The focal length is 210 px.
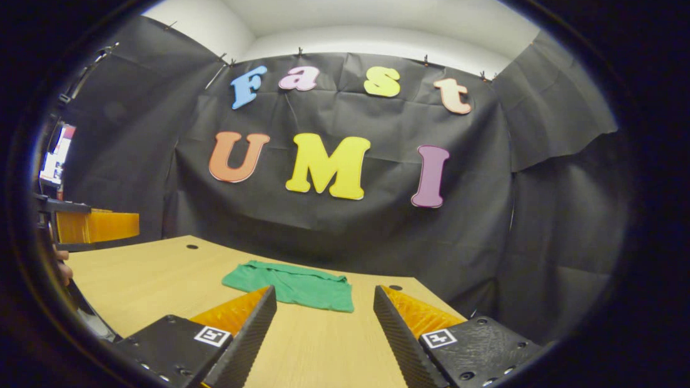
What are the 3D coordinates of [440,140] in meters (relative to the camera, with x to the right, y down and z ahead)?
(0.456, -0.290, 0.845)

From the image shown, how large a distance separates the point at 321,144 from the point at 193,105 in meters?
0.915

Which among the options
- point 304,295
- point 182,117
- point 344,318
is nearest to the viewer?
point 344,318

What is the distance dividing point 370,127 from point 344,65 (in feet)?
1.686

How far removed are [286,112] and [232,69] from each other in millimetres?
723

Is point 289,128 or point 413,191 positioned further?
point 289,128

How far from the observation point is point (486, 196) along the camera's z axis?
30.57 inches

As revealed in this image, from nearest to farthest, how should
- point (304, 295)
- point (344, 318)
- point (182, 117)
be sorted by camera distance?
point (344, 318) < point (304, 295) < point (182, 117)

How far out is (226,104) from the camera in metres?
0.925

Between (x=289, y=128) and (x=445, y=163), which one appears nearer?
(x=445, y=163)

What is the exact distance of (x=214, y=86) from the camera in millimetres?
931

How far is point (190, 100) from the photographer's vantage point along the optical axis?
824 millimetres

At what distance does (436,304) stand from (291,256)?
65.2cm

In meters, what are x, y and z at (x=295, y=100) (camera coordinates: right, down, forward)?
(-0.249, -0.563, 0.923)

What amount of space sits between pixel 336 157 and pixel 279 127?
348mm

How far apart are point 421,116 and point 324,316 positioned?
1024 mm

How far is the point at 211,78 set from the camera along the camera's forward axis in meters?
0.915

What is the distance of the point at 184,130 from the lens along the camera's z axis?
841mm

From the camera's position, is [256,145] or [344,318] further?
[256,145]

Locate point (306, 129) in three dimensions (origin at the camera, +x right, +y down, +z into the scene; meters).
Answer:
(-0.183, -0.358, 0.910)

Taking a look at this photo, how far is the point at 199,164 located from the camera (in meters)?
0.833

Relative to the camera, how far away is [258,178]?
2.849 feet

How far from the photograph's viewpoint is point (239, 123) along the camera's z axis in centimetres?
91.8
